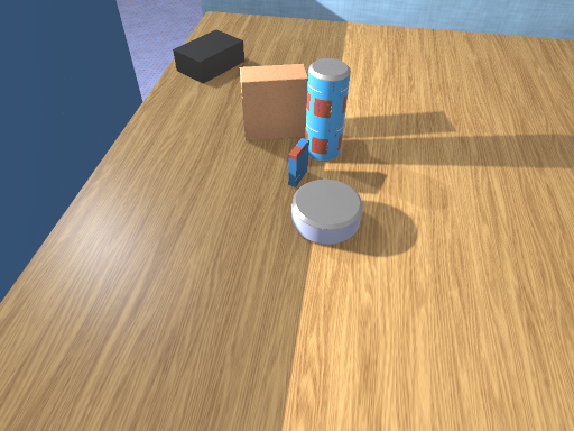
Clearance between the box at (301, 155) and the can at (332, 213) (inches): 1.1 inches
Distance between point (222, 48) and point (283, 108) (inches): 9.1 inches
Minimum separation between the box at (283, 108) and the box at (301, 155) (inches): 2.9 inches
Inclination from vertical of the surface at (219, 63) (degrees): 0 deg
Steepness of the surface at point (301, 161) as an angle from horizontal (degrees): 90 deg
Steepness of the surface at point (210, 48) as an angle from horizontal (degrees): 1 deg
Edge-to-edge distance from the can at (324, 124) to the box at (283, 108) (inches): 0.6 inches
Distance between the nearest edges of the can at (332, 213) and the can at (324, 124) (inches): 2.7 inches
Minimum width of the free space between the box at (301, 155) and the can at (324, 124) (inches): 1.0 inches
